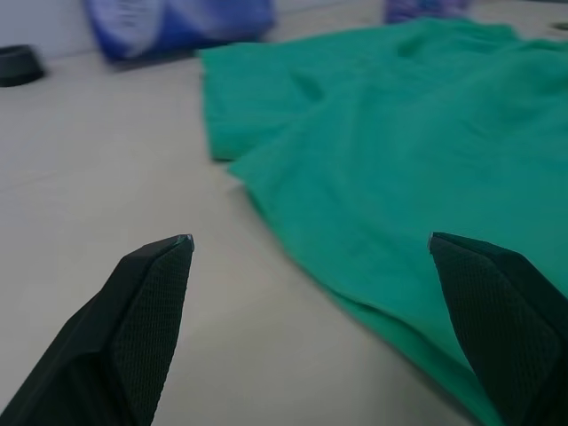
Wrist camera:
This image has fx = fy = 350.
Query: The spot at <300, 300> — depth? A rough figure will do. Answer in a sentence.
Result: The spot at <300, 300> has a depth from the camera of 15 cm.
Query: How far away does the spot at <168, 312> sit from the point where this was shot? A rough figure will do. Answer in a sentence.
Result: The camera sees the spot at <168, 312> at a depth of 8 cm.
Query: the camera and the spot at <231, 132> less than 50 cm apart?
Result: Yes
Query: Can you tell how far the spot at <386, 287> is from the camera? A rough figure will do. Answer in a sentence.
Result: The depth of the spot at <386, 287> is 14 cm.
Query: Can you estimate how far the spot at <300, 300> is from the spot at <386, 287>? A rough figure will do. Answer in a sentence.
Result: Going straight from the spot at <386, 287> to the spot at <300, 300> covers 4 cm.
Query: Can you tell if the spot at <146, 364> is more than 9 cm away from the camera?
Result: No
